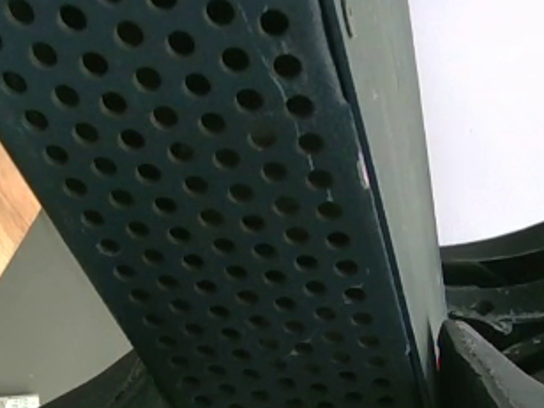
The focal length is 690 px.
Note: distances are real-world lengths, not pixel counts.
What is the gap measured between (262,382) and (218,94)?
0.05 meters

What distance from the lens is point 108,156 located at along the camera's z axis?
84mm

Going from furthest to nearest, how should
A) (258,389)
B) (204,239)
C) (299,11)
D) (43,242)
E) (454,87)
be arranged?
(454,87) > (43,242) > (258,389) > (204,239) > (299,11)

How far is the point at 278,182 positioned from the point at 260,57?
16mm

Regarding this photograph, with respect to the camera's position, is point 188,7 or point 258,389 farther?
point 258,389

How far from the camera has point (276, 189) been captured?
84 mm

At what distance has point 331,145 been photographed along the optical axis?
0.259 feet

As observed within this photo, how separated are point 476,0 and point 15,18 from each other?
2.982ft

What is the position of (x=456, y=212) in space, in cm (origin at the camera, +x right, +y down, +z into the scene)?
(24.2, 1.2, 89.3)

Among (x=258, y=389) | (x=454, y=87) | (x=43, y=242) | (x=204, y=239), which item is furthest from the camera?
(x=454, y=87)

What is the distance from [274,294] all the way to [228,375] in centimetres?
2.1

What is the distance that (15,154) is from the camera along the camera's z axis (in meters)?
0.09

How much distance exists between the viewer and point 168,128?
0.08 m

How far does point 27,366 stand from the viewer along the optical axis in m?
0.49

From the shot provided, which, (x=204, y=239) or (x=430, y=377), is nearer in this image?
(x=204, y=239)

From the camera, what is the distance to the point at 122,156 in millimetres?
83

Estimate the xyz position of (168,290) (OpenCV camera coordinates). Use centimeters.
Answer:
(-1.4, 1.2, 9.7)

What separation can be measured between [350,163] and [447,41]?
883mm

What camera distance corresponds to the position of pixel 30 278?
50.9cm

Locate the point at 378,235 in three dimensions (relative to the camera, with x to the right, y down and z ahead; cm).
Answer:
(1.4, 0.4, 8.7)

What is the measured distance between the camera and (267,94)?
0.08 m

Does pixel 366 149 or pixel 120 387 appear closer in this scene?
pixel 366 149
